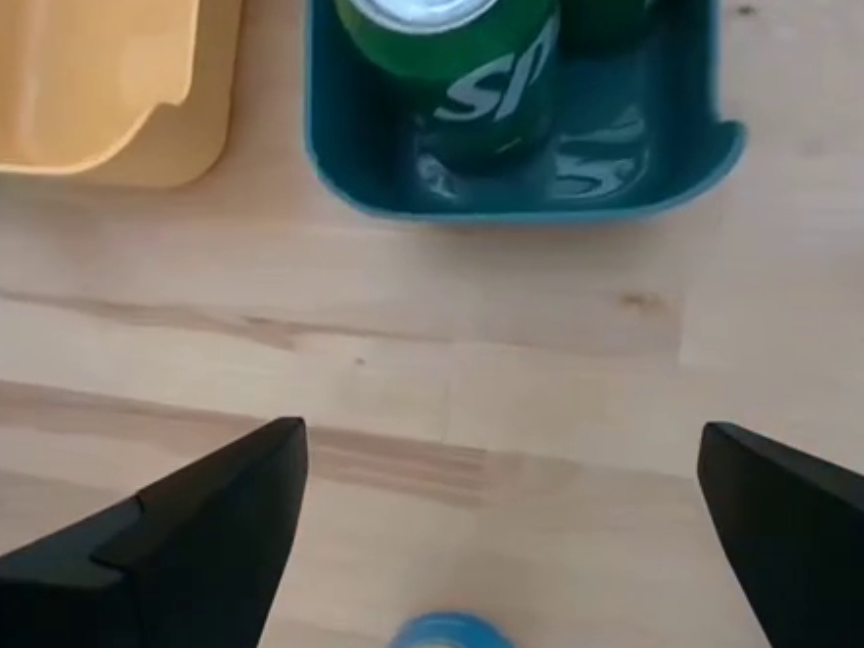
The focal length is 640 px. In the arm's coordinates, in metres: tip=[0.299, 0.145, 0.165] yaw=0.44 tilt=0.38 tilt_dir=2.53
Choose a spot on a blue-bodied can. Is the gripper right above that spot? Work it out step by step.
Blue-bodied can: at (449, 645)
Going straight down, the gripper lands at: (546, 356)
Offset right in the image: about -0.034 m
Offset up in the image: about -0.109 m
Image right, in the arm's axes = (cos(yaw), sin(yaw)) = (cos(0.44), sin(0.44)) = (0.905, 0.426)
Image up, in the arm's axes = (-sin(yaw), cos(yaw)) = (-0.426, 0.905)
Move = offset right * image right + offset up * image up = -0.034 * (0.905, 0.426) + (-0.109) * (-0.426, 0.905) = (0.016, -0.113) m
New position = tip + move = (0.299, 0.145) + (0.016, -0.113) = (0.315, 0.032) m
Length of the move = sqrt(0.016^2 + (-0.113)^2) = 0.114 m
Lined up (within 0.02 m)? 0.114 >= 0.02, so no
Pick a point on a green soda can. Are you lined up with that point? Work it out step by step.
Green soda can: at (457, 30)
Going straight down, the gripper lands at: (546, 356)
Offset right in the image: about -0.019 m
Offset up in the image: about 0.094 m
Image right, in the arm's axes = (cos(yaw), sin(yaw)) = (cos(0.44), sin(0.44)) = (0.905, 0.426)
Image up, in the arm's axes = (-sin(yaw), cos(yaw)) = (-0.426, 0.905)
Move = offset right * image right + offset up * image up = -0.019 * (0.905, 0.426) + 0.094 * (-0.426, 0.905) = (-0.057, 0.077) m
New position = tip + move = (0.299, 0.145) + (-0.057, 0.077) = (0.242, 0.222) m
Length of the move = sqrt((-0.057)^2 + 0.077^2) = 0.096 m
Lined up (within 0.02 m)? 0.096 >= 0.02, so no
